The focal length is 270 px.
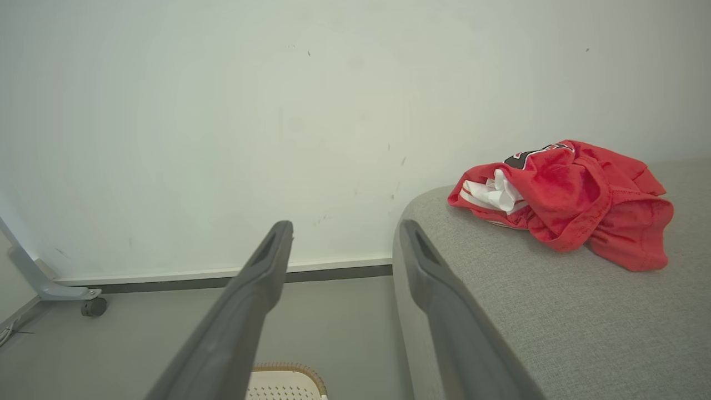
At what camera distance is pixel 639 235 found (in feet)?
0.848

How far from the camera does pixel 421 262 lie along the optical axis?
0.086 meters

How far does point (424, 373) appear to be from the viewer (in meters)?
0.308

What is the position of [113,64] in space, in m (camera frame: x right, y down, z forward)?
(-0.517, -0.330, 0.538)

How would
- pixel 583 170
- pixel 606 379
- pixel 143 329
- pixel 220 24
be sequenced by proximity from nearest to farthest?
1. pixel 606 379
2. pixel 583 170
3. pixel 220 24
4. pixel 143 329

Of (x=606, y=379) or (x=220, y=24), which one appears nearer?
(x=606, y=379)

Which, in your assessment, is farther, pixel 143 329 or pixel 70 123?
pixel 143 329

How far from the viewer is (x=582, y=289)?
0.818 ft

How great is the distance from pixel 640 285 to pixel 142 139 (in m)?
0.893

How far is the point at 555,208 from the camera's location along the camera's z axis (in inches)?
10.82

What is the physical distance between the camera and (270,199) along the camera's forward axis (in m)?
0.681

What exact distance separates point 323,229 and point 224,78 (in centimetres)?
40.7

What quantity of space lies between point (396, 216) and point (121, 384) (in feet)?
2.486

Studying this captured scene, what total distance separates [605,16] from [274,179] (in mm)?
755

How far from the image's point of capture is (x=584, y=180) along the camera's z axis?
286 mm

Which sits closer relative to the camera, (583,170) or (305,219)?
(583,170)

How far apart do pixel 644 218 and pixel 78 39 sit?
976 millimetres

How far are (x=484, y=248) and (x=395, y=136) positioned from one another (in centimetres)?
35.7

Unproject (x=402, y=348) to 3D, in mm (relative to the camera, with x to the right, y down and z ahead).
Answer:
(100, 287, 597)

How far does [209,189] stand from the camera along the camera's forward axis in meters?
0.671

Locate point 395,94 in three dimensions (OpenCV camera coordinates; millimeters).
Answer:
(80, -265, 561)

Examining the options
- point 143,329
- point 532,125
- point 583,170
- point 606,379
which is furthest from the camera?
point 143,329

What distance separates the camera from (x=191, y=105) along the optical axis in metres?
0.578
